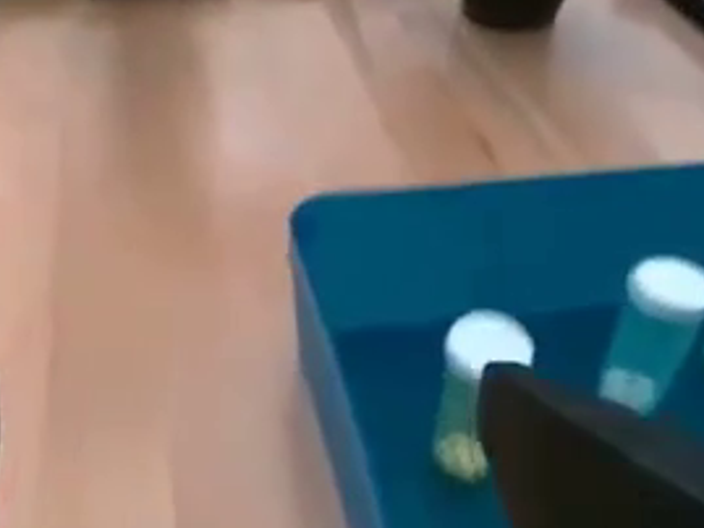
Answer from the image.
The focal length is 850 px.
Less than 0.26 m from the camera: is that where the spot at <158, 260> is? no
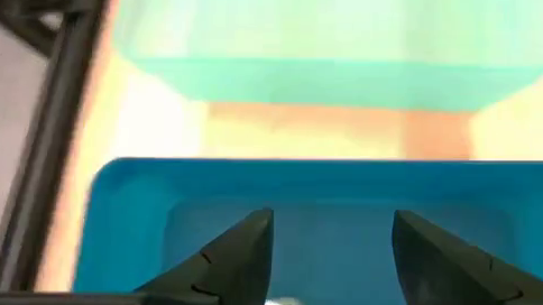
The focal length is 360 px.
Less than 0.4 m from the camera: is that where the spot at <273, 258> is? yes
